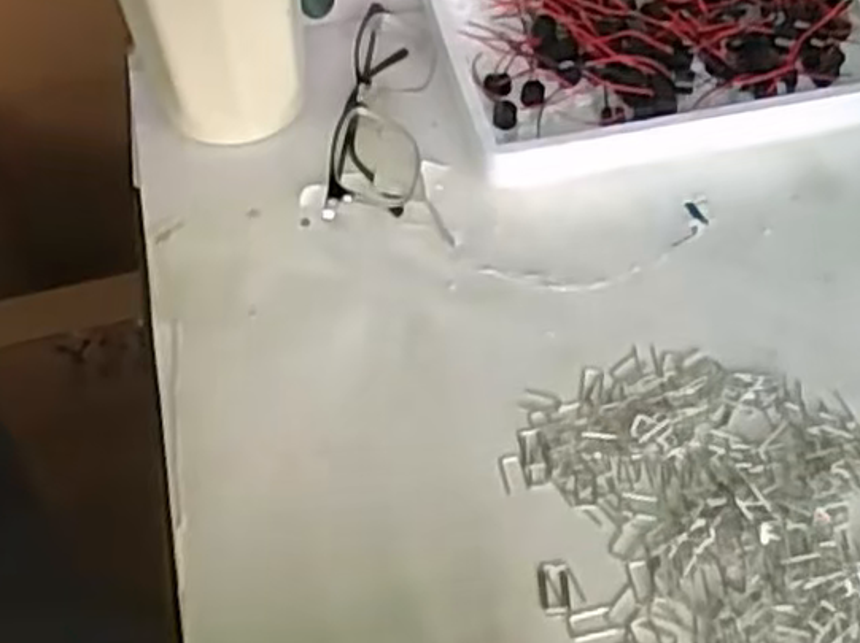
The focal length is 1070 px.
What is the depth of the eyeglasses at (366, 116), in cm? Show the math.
Edges: (379, 2), (387, 212)
Real size ≈ 10.3 cm
Size in pixels = √((387 - 379)² + (212 - 2)²) = 210 px
Distance = focal length · real size / size in pixels = 1070 · 10.3 / 210 = 52.5 cm
